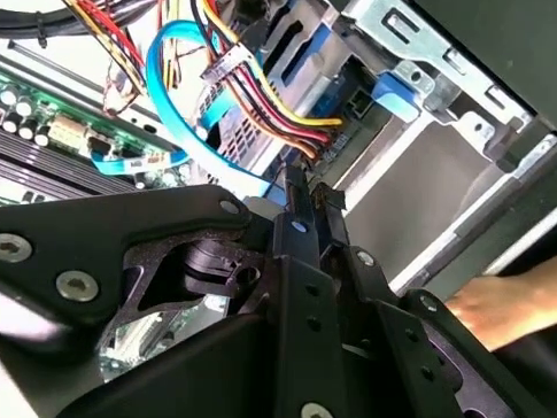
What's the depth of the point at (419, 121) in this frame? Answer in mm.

Looks like 170 mm.

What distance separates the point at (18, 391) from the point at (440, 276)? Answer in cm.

They're about 17.2 cm apart.

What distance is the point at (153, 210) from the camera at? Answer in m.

0.095 m from the camera.

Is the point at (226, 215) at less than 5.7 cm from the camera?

No.

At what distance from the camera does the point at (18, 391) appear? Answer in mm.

The depth is 62 mm.

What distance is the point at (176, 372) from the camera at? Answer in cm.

6.8 cm or so.

